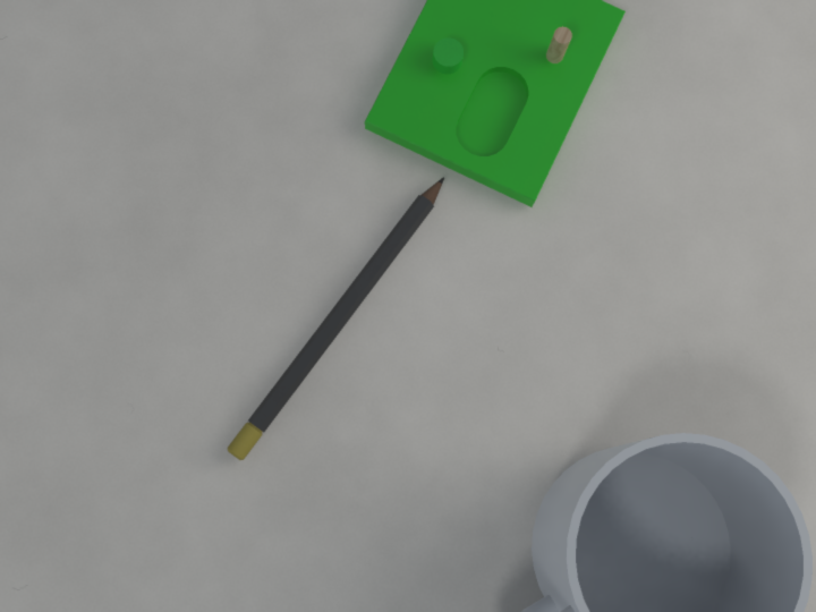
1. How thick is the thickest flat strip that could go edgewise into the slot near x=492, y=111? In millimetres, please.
22
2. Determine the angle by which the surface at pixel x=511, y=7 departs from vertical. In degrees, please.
90
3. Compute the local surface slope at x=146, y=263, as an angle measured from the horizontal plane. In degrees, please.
0
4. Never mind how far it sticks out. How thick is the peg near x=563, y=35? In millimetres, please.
7
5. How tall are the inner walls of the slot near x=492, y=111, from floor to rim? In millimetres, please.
5
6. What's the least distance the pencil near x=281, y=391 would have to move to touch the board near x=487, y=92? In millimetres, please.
6
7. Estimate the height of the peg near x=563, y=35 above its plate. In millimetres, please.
20
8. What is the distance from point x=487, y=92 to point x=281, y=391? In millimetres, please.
152
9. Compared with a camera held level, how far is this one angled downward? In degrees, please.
80
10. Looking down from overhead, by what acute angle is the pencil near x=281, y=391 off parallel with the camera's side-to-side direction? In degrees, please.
54
